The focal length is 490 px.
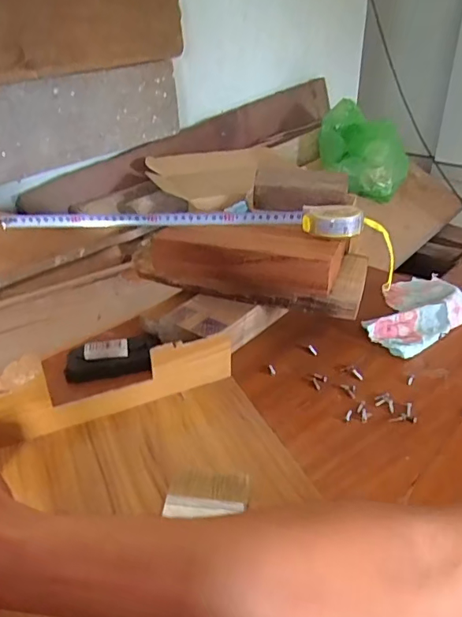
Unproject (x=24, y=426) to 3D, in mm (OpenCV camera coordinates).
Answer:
(-198, 113, 473)

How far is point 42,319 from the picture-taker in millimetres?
932

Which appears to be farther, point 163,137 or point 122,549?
point 163,137

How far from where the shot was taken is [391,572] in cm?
28.4

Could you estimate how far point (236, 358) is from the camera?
23.78 inches

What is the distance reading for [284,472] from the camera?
1.467ft

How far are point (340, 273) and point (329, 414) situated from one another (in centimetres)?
18.2

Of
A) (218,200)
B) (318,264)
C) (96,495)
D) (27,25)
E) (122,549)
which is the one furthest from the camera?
(218,200)

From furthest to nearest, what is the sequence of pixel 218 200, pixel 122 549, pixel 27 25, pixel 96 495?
pixel 218 200
pixel 27 25
pixel 96 495
pixel 122 549

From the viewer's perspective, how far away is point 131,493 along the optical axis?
431 millimetres

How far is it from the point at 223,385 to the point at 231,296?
131 mm

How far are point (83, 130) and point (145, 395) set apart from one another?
34.49 inches

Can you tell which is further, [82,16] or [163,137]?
[163,137]

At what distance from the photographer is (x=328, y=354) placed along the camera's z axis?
2.012ft

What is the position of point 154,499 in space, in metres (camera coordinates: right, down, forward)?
(-0.066, 0.164, 0.427)

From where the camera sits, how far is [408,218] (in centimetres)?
147.8

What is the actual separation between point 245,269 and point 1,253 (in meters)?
0.654

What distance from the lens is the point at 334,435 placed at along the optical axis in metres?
0.494

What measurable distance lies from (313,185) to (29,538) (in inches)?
21.81

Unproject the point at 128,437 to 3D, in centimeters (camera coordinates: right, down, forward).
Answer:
(-10.2, 12.7, 48.9)

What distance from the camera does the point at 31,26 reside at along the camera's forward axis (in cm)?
104.3

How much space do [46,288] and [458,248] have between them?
3.815 ft

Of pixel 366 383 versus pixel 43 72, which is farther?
pixel 43 72
